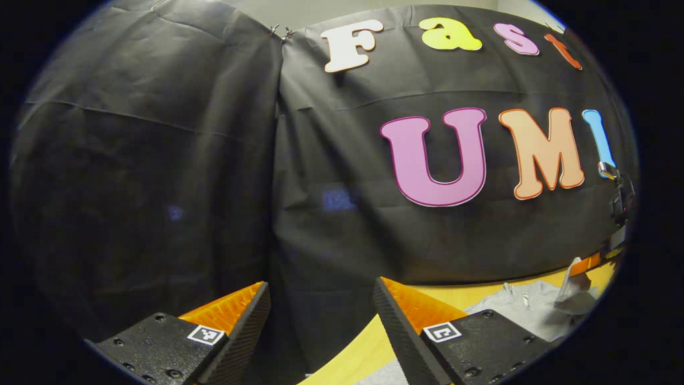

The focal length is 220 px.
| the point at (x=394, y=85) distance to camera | 62 cm |
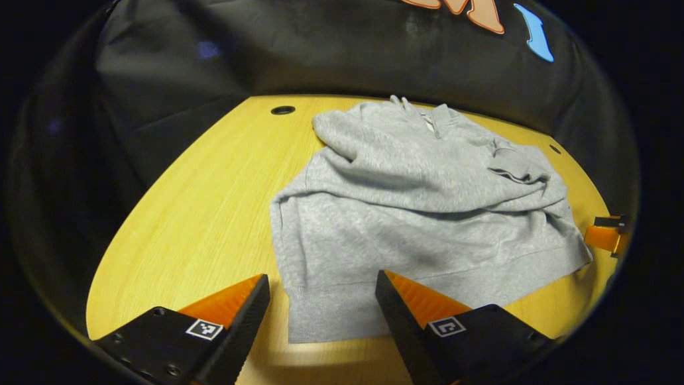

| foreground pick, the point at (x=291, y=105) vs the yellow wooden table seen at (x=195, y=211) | The yellow wooden table seen at (x=195, y=211) |
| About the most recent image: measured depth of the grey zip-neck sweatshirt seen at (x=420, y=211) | 20 cm |
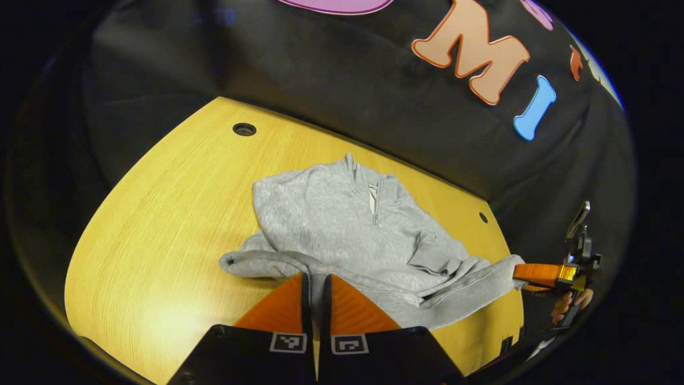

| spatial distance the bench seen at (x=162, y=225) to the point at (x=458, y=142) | 67 cm |
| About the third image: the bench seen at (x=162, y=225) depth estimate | 21 cm |
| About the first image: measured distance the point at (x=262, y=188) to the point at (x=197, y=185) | 24 cm |
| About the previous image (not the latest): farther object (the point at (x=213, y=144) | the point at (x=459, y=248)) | The point at (x=213, y=144) |
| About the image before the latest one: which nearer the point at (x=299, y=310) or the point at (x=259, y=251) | The point at (x=299, y=310) |
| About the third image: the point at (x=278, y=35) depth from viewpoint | 28 cm |
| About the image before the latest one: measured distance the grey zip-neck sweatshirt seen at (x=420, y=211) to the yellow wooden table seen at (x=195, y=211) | 25 cm |
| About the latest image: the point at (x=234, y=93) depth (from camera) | 38 cm |
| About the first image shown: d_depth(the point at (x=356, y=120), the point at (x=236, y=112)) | 17 cm |
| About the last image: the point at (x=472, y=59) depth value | 31 cm |
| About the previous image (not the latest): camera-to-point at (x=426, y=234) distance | 18 cm |
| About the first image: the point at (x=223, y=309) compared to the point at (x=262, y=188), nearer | The point at (x=223, y=309) |
